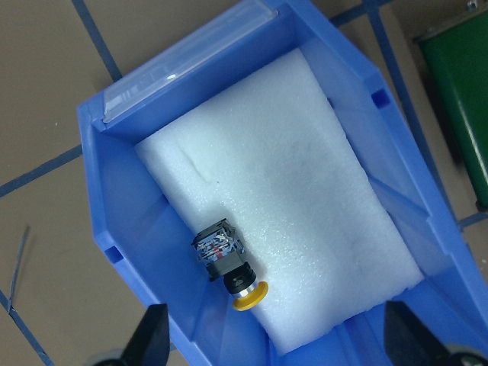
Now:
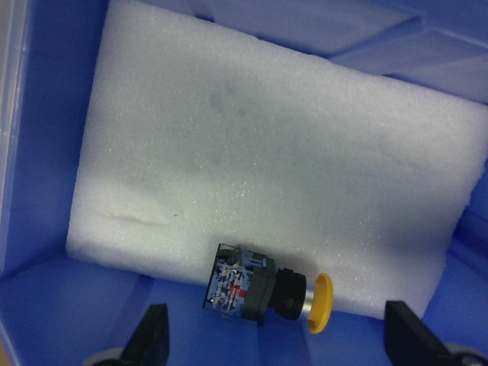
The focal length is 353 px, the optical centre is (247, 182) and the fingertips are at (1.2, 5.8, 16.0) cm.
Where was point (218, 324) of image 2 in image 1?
[190, 260]
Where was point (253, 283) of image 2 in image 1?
[230, 255]
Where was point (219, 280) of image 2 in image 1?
[214, 239]
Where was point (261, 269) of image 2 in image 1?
[239, 251]
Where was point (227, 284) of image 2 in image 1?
[216, 244]
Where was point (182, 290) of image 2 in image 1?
[177, 222]
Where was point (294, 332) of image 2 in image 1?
[223, 298]
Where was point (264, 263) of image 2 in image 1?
[243, 250]
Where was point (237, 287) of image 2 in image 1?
[220, 250]
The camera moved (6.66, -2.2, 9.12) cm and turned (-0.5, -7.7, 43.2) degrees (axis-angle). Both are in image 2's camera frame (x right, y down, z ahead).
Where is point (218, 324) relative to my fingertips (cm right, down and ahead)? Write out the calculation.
Same point in image 1: (190, 260)
Lens distortion: small
With the camera's turn undone = (190, 260) rotated by (0.5, 7.7, -43.2) degrees = (301, 258)
Disparity in x = 301 - 218 = 83 px
Pixels from centre = 301 - 247 = 54 px
Depth = (focal length * move right - pixels from centre * move ahead) / disparity = (353 * 6.66 - 54 * 9.12) / 83 = (2350.98 - 492.48) / 83 = 1858.5 / 83 = 22.4 cm
Right of the camera = (x - centre x) * depth / focal length = (218 - 247) * 22.4 / 353 = -1.8 cm
Down from the camera = (y - centre y) * depth / focal length = (324 - 182) * 22.4 / 353 = 9.0 cm
From the fingertips = (right, down, depth) - fingertips = (-1.8, 9.0, 22.4) - (1.2, 5.8, 16.0) = (-3.0, 3.2, 6.4) cm
Between the fingers? no
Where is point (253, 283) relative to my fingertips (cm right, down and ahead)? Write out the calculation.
Same point in image 1: (230, 255)
Lens distortion: small
With the camera's turn undone = (230, 255) rotated by (0.5, 7.7, -43.2) degrees = (327, 228)
Disparity in x = 327 - 253 = 74 px
Pixels from centre = 327 - 247 = 80 px
Depth = (focal length * move right - pixels from centre * move ahead) / disparity = (353 * 6.66 - 80 * 9.12) / 74 = (2350.98 - 729.6) / 74 = 1621.38 / 74 = 21.9 cm
Right of the camera = (x - centre x) * depth / focal length = (253 - 247) * 21.9 / 353 = 0.4 cm
Down from the camera = (y - centre y) * depth / focal length = (283 - 182) * 21.9 / 353 = 6.3 cm
From the fingertips = (right, down, depth) - fingertips = (0.4, 6.3, 21.9) - (1.2, 5.8, 16.0) = (-0.8, 0.5, 5.9) cm
Between the fingers? no
